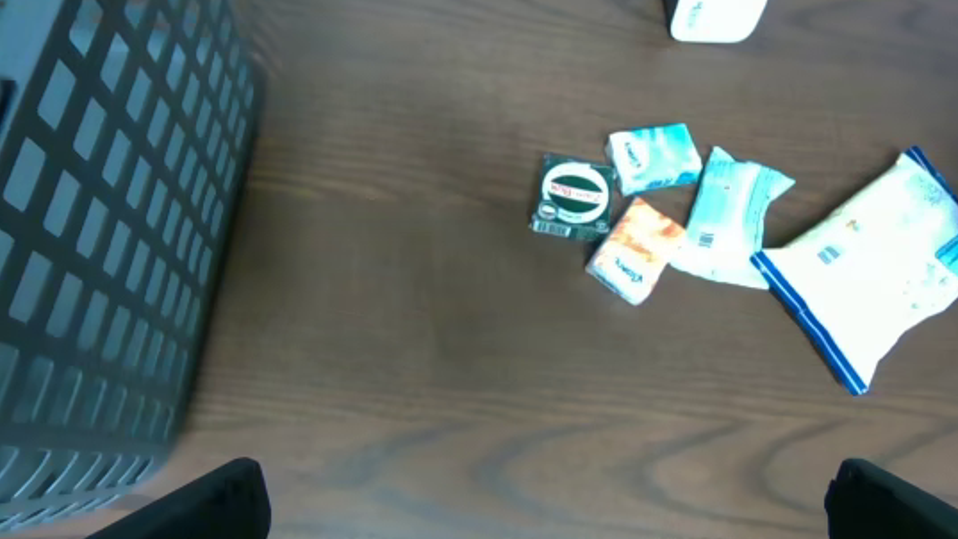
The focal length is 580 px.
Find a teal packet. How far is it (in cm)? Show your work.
Position in the image: (577, 190)
Endpoints: (567, 238), (583, 161)
Apparent size = sqrt((583 - 567)^2 + (238 - 161)^2) = 79 px
Actual size: about 6.7 cm
Depth = focal length * actual size / apparent size = 580 * 6.7 / 79 = 49.2 cm
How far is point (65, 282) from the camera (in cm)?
23.8
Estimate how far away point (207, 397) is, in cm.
41.1
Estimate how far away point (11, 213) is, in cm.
20.3
